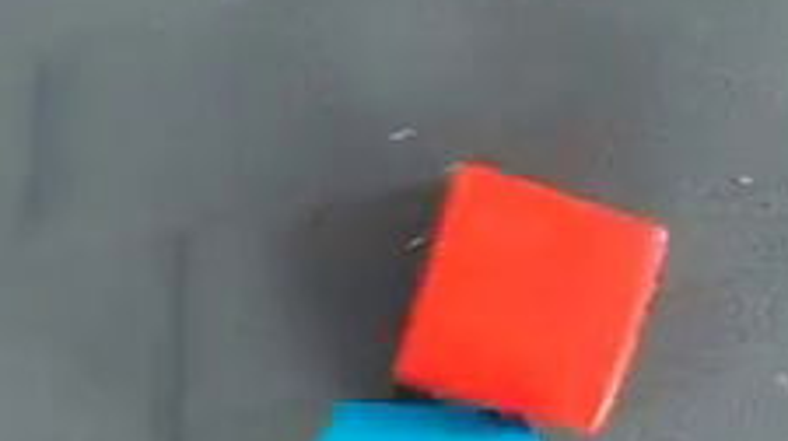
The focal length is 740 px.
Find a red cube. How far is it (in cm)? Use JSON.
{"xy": [537, 292], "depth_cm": 9.7}
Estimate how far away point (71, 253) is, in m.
0.13
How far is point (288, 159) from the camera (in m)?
0.13
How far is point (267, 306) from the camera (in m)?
0.13
